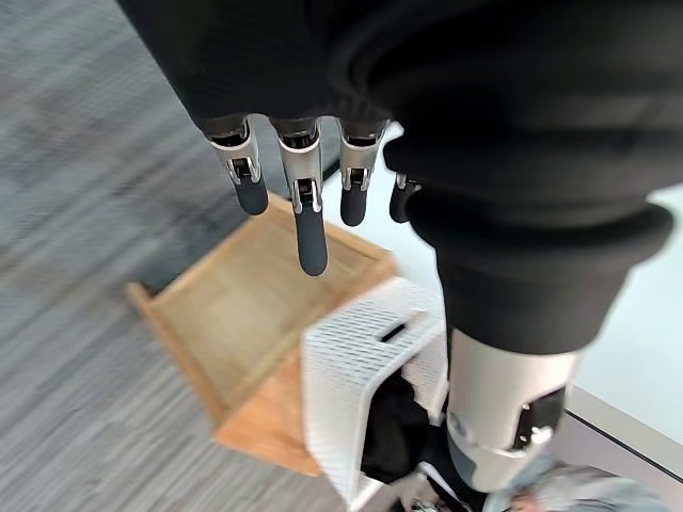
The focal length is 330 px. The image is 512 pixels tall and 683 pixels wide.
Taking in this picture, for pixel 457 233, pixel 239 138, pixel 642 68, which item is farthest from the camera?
pixel 239 138

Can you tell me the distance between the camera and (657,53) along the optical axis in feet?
0.131

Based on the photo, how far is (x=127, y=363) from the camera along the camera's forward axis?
2.222 ft

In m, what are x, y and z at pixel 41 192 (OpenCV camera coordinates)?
(-0.434, -0.117, 0.470)

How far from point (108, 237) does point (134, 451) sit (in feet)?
1.801

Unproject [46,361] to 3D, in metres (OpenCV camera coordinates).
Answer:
(-0.521, 0.148, 0.575)

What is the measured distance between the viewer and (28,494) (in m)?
0.655

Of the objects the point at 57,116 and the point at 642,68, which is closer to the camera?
the point at 642,68

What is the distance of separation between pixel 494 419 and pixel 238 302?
47.3cm

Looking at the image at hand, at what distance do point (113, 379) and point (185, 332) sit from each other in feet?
0.854

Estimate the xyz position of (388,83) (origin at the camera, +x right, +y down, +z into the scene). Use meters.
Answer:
(0.007, -0.035, 0.061)

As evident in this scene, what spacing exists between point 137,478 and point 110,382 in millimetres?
345

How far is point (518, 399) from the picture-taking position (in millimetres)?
133

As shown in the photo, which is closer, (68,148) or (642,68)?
(642,68)

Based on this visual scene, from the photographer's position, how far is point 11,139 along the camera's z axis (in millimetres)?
425

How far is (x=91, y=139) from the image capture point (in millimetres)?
479

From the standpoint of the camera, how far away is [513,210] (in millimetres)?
64

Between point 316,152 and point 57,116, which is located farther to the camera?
point 57,116

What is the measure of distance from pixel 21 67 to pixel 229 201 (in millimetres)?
329

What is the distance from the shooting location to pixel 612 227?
0.064 m

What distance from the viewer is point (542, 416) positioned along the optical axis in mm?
143

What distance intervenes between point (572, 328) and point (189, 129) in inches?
24.51

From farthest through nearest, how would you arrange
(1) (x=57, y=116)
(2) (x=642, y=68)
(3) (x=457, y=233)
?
(1) (x=57, y=116)
(3) (x=457, y=233)
(2) (x=642, y=68)
